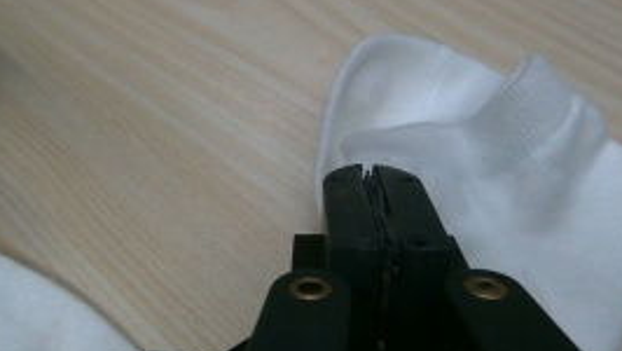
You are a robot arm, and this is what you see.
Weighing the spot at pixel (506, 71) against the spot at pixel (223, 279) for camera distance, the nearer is the spot at pixel (223, 279).
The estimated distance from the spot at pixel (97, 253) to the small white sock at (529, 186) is 11.8 cm.
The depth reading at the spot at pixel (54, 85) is 17.0 cm.
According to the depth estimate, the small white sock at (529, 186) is 12.8 cm from the camera.
